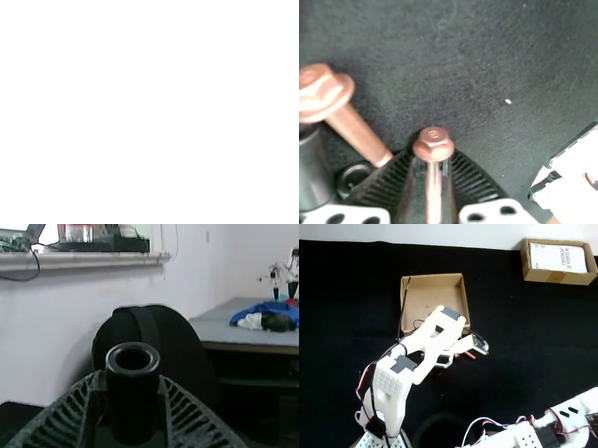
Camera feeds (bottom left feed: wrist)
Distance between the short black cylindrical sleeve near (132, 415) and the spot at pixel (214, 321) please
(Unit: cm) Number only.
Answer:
121.6
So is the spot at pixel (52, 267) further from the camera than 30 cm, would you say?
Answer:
yes
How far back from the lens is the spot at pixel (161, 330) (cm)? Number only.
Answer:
89.3
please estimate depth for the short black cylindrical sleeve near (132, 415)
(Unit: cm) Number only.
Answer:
12.6
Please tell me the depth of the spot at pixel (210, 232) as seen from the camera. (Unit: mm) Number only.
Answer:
1649
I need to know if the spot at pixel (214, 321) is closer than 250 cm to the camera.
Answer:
yes
